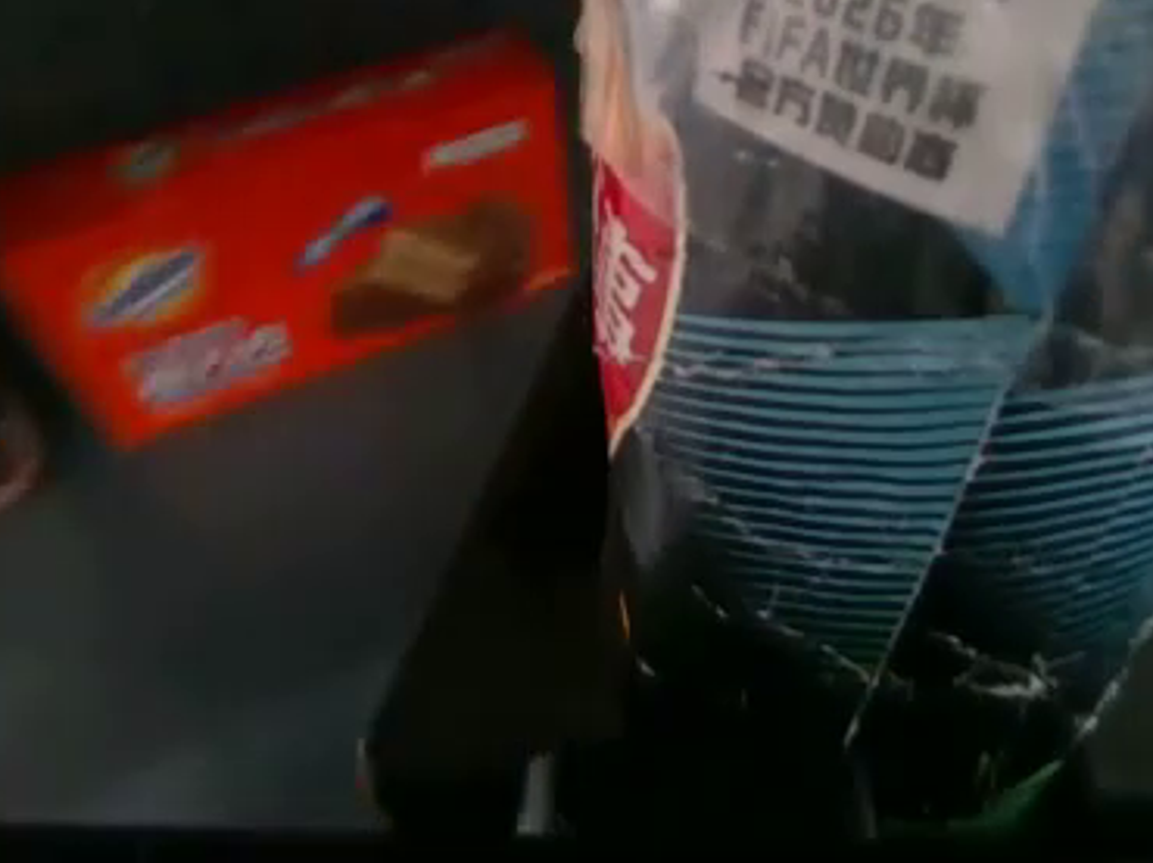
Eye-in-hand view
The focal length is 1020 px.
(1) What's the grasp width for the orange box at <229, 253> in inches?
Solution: 4.0
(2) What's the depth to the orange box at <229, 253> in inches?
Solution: 12.9
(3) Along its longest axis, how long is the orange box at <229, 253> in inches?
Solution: 7.0
